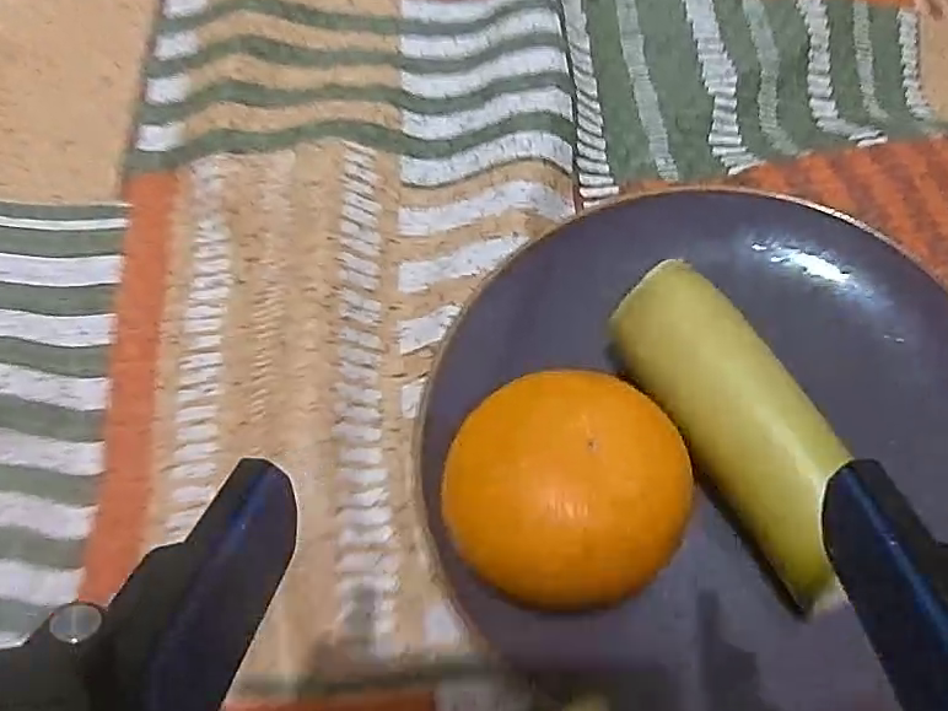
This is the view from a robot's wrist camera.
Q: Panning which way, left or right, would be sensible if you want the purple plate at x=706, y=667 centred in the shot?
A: right
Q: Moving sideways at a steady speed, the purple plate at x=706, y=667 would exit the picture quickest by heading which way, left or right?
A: right
